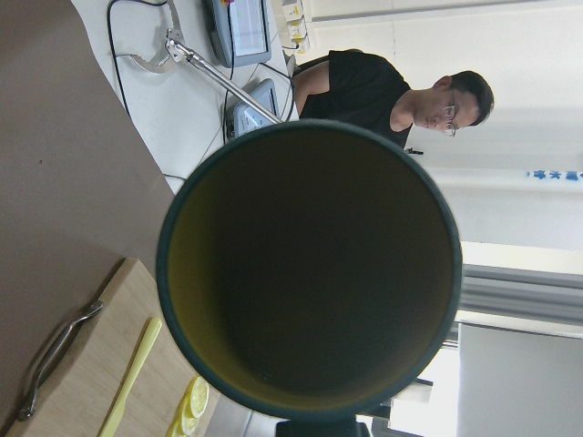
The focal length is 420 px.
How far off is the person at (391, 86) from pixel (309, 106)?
about 12.2 in

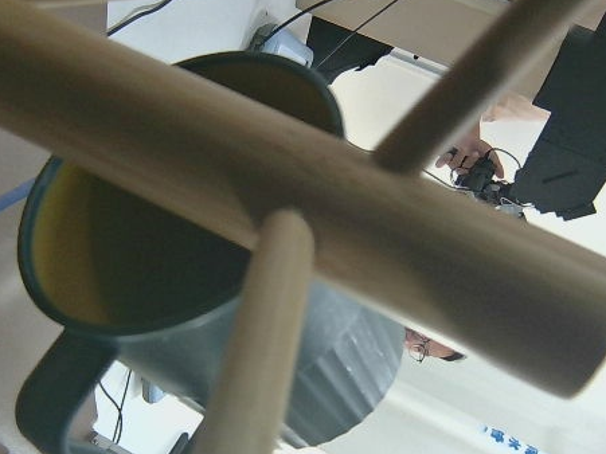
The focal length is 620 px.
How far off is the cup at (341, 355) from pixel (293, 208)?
about 2.2 in

